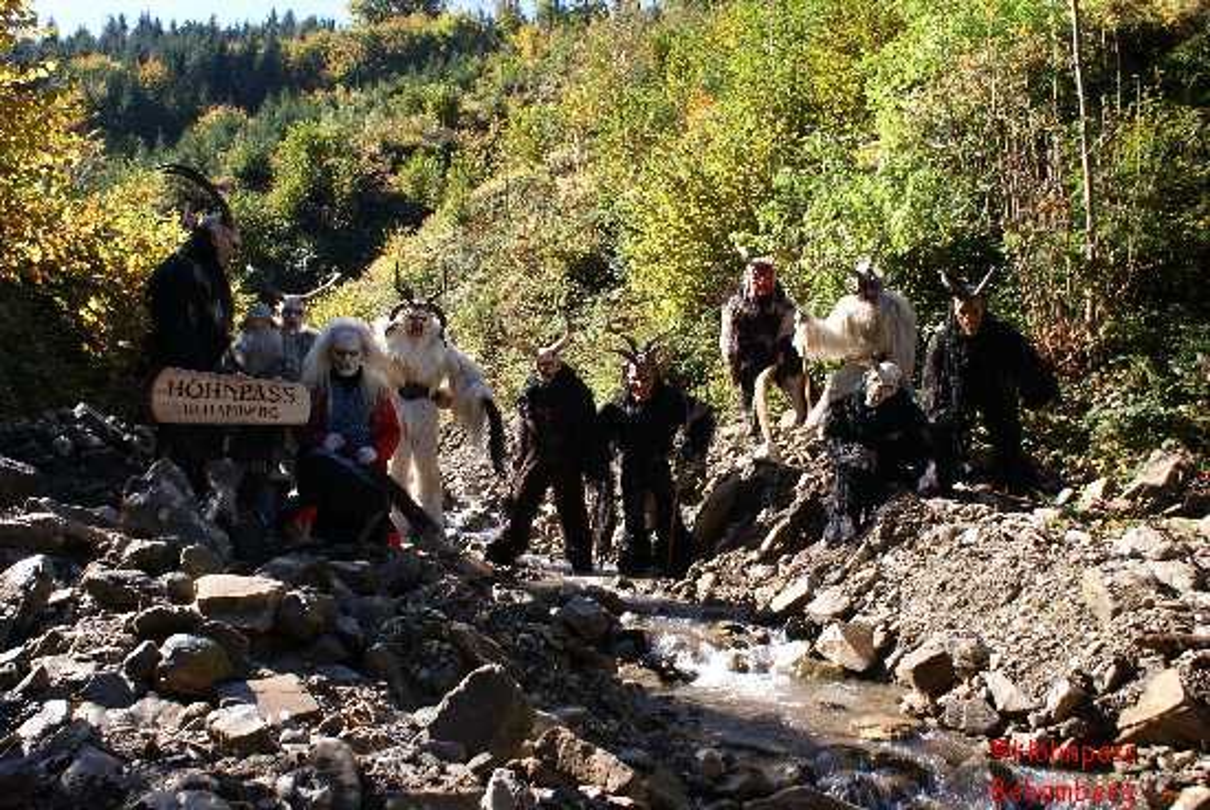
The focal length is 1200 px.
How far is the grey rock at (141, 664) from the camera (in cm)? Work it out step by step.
Endpoints: (144, 640), (144, 684)
True size: about 14.3 cm
Size in the image = 684 - 640 = 44 px
Distance from the camera = focal length * true size / size in the image = 1200 * 14.3 / 44 = 390.0 cm
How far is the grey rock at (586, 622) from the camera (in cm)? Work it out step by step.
Endpoints: (553, 607), (609, 638)
True size: about 35.0 cm
Size in the image = sqrt((609 - 553)^2 + (638 - 607)^2) = 64 px
Distance from the camera = focal length * true size / size in the image = 1200 * 35.0 / 64 = 656.2 cm
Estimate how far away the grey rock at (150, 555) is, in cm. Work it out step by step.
Endpoints: (119, 557), (179, 558)
True size: about 24.2 cm
Size in the image = sqrt((179 - 119)^2 + (558 - 557)^2) = 60 px
Distance from the camera = focal length * true size / size in the image = 1200 * 24.2 / 60 = 484.0 cm
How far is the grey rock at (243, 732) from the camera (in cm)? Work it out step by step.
Endpoints: (207, 728), (272, 728)
True size: about 19.5 cm
Size in the image = 272 - 207 = 65 px
Distance from the camera = focal length * true size / size in the image = 1200 * 19.5 / 65 = 360.0 cm
